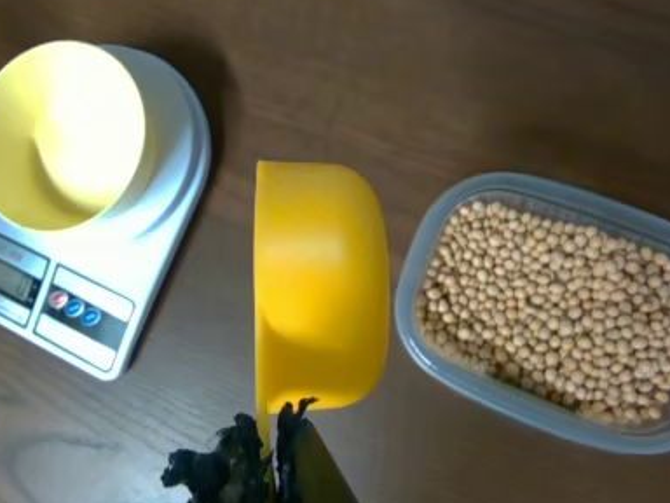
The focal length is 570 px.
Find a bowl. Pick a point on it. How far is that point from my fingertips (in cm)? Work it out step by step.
Where the fingertips would meet: at (251, 472), depth ≈ 9.5 cm
Bowl: at (546, 198), depth ≈ 29.7 cm
Forward = object depth - fingertip depth = 29.7 - 9.5 = 20.2 cm
Right of the fingertips ≈ 15.5 cm
Down from the fingertips ≈ -6.9 cm
Straight-line distance = √(forward² + right² + down²) = √(20.2² + 15.5² + (-6.9)²) = 26.4 cm
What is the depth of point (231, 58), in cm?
41.2
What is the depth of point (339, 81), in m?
0.39
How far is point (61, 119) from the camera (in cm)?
38.2
